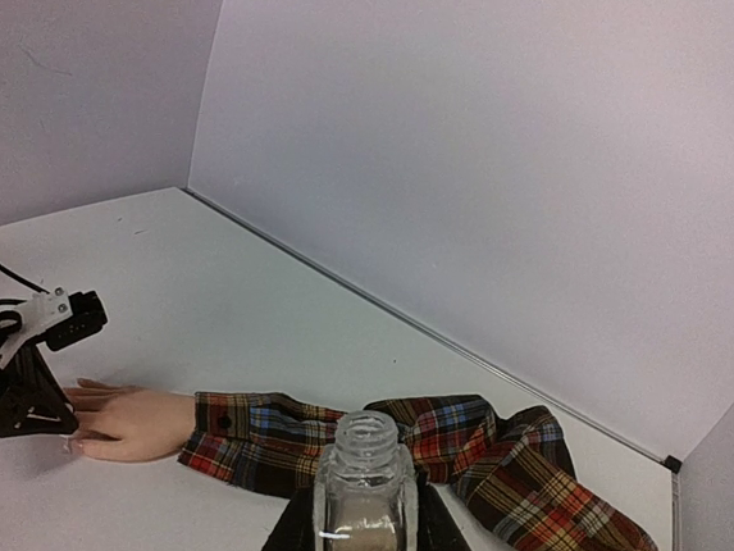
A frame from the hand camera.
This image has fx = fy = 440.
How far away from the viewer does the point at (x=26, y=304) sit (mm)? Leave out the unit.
269
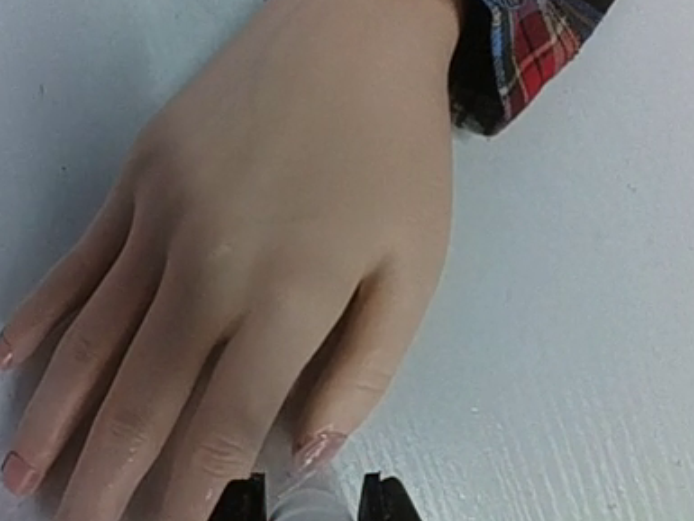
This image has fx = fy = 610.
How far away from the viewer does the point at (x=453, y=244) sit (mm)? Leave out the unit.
179
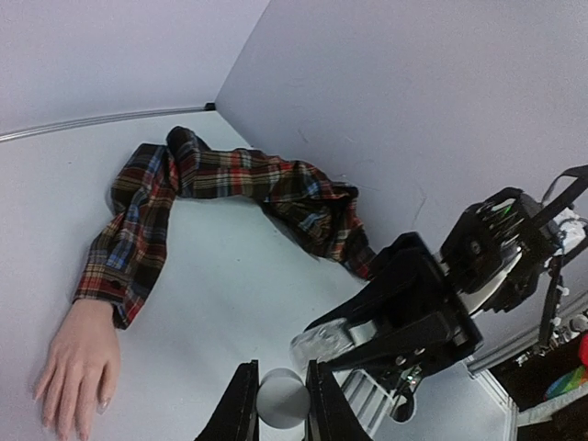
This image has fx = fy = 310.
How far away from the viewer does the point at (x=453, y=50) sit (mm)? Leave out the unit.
510
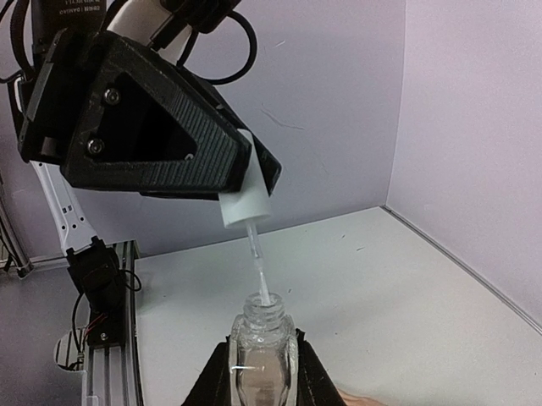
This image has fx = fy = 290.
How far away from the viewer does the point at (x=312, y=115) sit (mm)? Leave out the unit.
679
